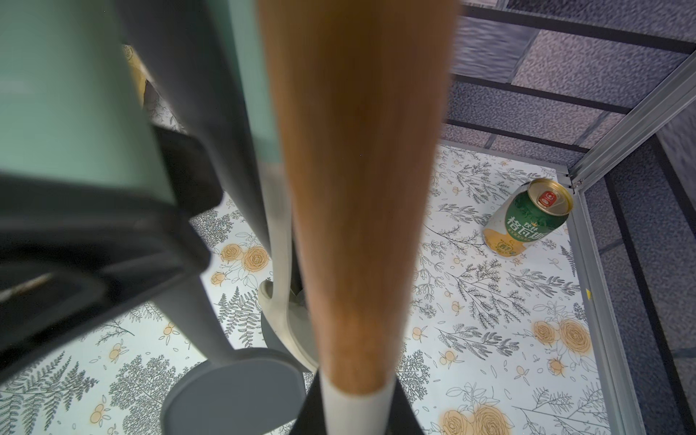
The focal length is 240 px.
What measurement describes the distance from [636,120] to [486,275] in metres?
0.363

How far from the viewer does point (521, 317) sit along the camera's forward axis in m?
0.349

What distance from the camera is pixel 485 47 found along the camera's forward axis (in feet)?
1.353

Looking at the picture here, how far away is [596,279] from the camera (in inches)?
16.40

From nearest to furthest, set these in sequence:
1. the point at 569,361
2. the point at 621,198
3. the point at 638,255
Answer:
the point at 569,361, the point at 638,255, the point at 621,198

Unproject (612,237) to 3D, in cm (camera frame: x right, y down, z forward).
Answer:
(47.1, 3.0, 43.8)

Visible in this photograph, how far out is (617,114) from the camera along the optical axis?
1.417 feet

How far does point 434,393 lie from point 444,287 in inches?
5.11

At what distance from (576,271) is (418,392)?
1.072 feet

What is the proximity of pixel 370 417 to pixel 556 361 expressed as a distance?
0.394 meters

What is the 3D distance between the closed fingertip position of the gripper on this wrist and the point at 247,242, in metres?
0.341

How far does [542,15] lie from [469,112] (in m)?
0.166

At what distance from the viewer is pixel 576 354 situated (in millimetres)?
326

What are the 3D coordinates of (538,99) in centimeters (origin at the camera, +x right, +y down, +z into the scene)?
(34.5, -20.8, 45.0)

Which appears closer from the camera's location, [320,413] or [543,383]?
[320,413]

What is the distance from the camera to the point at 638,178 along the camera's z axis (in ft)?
1.370

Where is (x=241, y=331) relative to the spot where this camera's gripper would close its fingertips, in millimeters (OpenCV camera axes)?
(-147, 90, 230)

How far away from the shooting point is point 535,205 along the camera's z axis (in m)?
0.311

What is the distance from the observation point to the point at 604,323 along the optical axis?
0.372m

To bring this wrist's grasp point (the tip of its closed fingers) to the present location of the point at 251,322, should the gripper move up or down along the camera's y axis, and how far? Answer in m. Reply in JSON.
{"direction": "down", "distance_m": 0.081}

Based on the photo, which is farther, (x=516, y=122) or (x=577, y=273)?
(x=516, y=122)

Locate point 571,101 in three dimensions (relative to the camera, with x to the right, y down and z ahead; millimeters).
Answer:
(395, -198, 438)

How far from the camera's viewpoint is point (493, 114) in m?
0.493

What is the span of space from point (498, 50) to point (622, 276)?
1.339ft

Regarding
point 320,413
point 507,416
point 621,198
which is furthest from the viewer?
point 621,198

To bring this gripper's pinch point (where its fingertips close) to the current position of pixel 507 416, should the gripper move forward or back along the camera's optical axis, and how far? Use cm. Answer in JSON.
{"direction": "forward", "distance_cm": 19.4}
